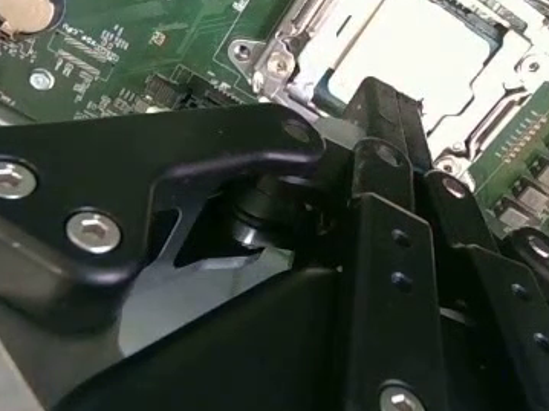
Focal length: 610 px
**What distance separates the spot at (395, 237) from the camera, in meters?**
Its depth is about 0.092m.

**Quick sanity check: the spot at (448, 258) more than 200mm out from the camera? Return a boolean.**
False

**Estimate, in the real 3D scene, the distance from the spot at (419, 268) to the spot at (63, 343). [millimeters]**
My estimate is 47mm.

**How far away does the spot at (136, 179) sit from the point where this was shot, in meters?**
I'd say 0.084m.

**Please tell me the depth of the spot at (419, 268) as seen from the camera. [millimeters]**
Roughly 87mm.

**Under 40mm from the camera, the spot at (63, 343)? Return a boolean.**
False

